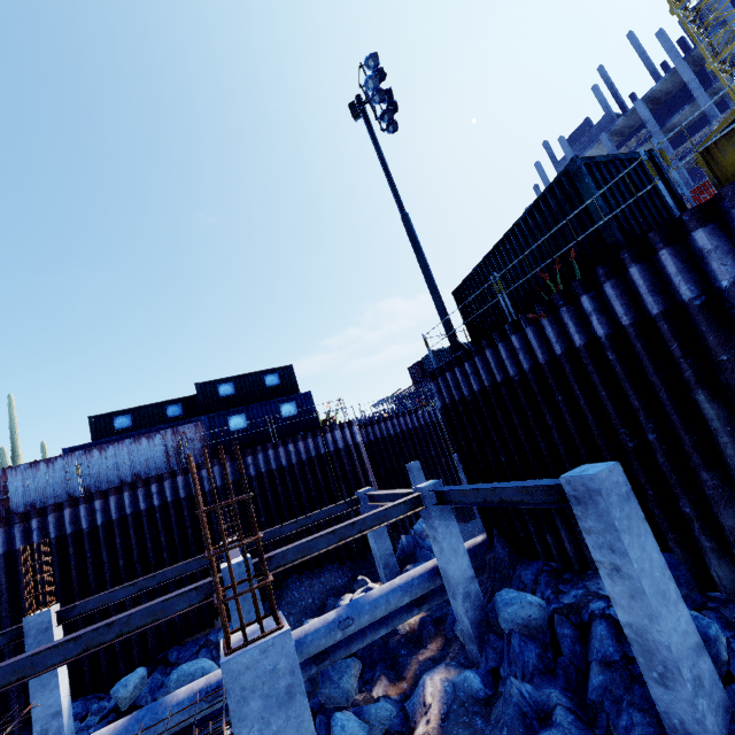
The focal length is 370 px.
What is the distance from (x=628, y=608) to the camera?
16.8 ft

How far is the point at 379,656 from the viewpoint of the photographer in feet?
37.6

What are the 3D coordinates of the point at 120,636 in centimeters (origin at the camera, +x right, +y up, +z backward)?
(-460, -500, -683)

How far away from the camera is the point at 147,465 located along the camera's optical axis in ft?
58.9

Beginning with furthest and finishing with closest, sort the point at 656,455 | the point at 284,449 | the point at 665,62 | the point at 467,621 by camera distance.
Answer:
the point at 665,62 → the point at 284,449 → the point at 467,621 → the point at 656,455

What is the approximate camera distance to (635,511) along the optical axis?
17.2 ft

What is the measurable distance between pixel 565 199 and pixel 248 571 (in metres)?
9.40

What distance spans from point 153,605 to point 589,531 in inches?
313

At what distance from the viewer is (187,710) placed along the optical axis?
8.09 m

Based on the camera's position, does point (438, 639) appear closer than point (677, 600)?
No

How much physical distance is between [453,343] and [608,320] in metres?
5.52

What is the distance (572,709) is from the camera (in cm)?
625

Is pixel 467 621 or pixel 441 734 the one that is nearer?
pixel 441 734

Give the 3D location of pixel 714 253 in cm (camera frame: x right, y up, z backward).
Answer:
(513, 169, -543)

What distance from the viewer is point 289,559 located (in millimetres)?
8219

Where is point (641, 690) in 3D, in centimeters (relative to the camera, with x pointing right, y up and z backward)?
(422, -498, -566)

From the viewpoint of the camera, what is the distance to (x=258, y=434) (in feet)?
66.5

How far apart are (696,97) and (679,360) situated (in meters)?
46.1

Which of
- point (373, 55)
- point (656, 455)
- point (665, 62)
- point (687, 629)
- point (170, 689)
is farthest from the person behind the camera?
point (665, 62)

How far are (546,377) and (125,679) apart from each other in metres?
15.0

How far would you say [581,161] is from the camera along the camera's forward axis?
26.2 ft

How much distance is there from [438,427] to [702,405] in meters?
20.6

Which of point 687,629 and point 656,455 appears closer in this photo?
point 687,629
